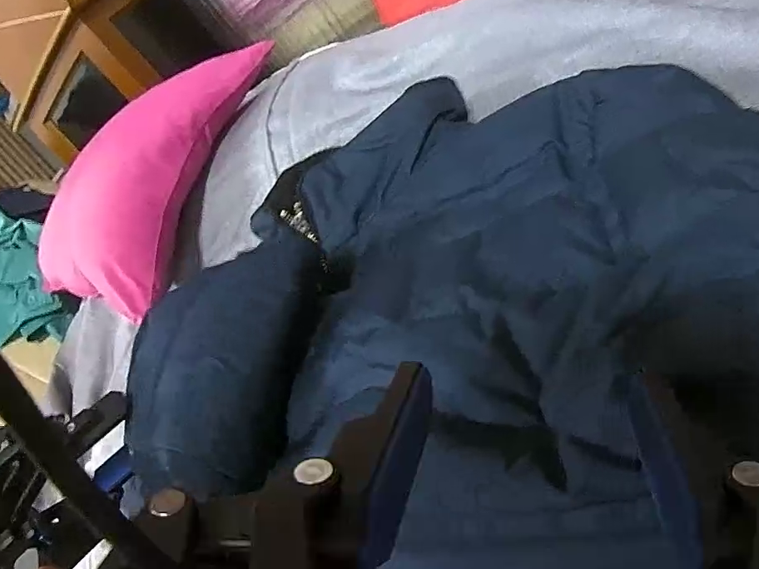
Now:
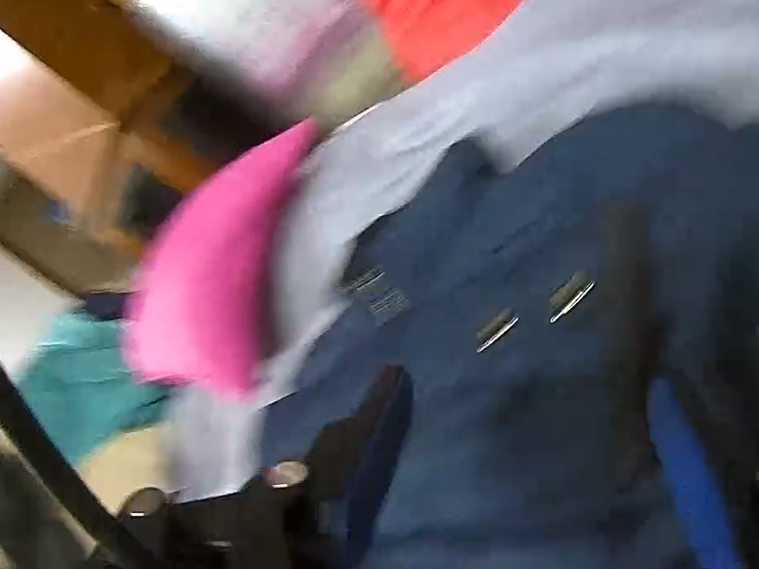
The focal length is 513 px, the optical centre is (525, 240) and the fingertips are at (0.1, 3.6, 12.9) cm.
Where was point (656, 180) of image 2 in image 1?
[653, 152]
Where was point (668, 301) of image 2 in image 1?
[651, 280]
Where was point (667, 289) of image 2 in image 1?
[651, 267]
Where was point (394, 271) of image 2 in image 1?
[328, 209]
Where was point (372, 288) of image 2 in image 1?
[305, 222]
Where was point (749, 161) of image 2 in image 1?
out of view
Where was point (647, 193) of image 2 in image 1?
[641, 163]
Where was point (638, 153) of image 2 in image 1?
[636, 121]
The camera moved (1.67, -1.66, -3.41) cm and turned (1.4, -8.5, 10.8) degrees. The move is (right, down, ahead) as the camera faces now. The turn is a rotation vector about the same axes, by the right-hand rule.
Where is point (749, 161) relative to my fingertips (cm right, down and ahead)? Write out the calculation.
In image 1: out of view, so can't triangulate
Depth ~ 20.0 cm
Right of the camera ~ 9.4 cm
Down from the camera ~ -3.3 cm
From the fingertips = (right, down, depth) - fingertips = (9.4, -3.3, 20.0) - (0.1, 3.6, 12.9) = (9.3, -6.9, 7.1) cm
Between the fingers? no
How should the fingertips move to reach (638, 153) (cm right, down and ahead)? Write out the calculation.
In image 1: (636, 121)
Lens distortion: small
Corrected for the turn = (636, 121) rotated by (-1.4, 8.5, -10.8) degrees = (693, 103)
Parallax in x = 693 - 638 = 55 px
Pixels from centre = 693 - 525 = 168 px
Depth = (focal length * move right - pixels from centre * move ahead) / parallax = (513 * 1.67 - 168 * (-3.41)) / 55 = (856.71 - (-572.88)) / 55 = 1429.59 / 55 = 26.0 cm
Right of the camera ~ 5.9 cm
Down from the camera ~ -4.5 cm
From the fingertips = (right, down, depth) - fingertips = (5.9, -4.5, 26.0) - (0.1, 3.6, 12.9) = (5.8, -8.1, 13.1) cm
Between the fingers? no
